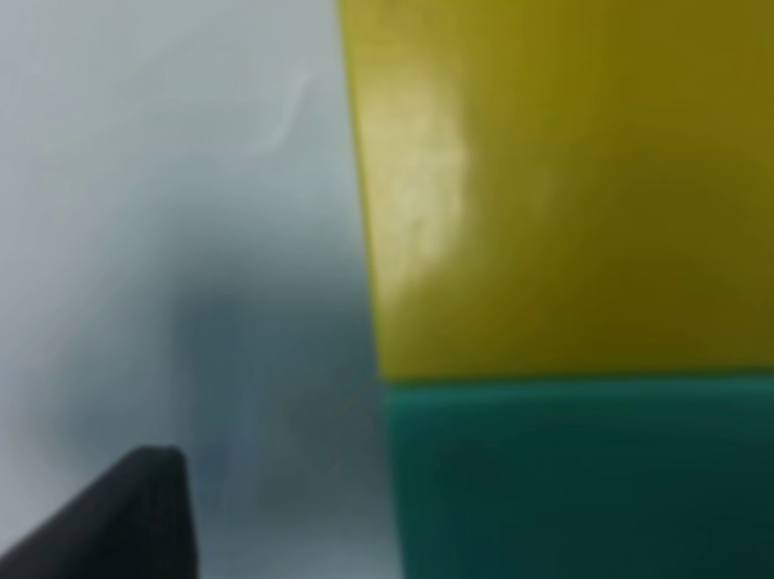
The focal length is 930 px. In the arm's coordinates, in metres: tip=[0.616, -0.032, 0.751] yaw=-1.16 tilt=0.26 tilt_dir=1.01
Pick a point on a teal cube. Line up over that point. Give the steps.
Teal cube: pixel (622, 501)
Where the gripper would land: (469, 490)
Error right in the picture ≈ 0.017 m
Error up in the picture ≈ 0.011 m
Picture right, in the arm's axes = (cos(yaw), sin(yaw)) = (cos(-1.16), sin(-1.16)) = (0.399, -0.917)
Picture up, in the arm's axes = (-sin(yaw), cos(yaw)) = (0.917, 0.399)
Move = error right × picture right + error up × picture up = 0.017 × (0.399, -0.917) + 0.011 × (0.917, 0.399) = (0.017, -0.011) m
New position = tip + move = (0.616, -0.032) + (0.017, -0.011) = (0.633, -0.043) m
Distance to move = √(0.017² + (-0.011)²) = 0.02025 m
Lined up before the move (within 0.02 m)? 0.02025 ≥ 0.02, so no
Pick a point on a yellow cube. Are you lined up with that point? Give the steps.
Yellow cube: pixel (591, 139)
Where the gripper would land: (469, 490)
Error right in the picture ≈ 0.014 m
Error up in the picture ≈ 0.046 m
Picture right, in the arm's axes = (cos(yaw), sin(yaw)) = (cos(-1.16), sin(-1.16)) = (0.399, -0.917)
Picture up, in the arm's axes = (-sin(yaw), cos(yaw)) = (0.917, 0.399)
Move = error right × picture right + error up × picture up = 0.014 × (0.399, -0.917) + 0.046 × (0.917, 0.399) = (0.048, 0.006) m
New position = tip + move = (0.616, -0.032) + (0.048, 0.006) = (0.664, -0.026) m
Distance to move = √(0.048² + 0.006²) = 0.048 m
Lined up (within 0.02 m)? 0.048 ≥ 0.02, so no
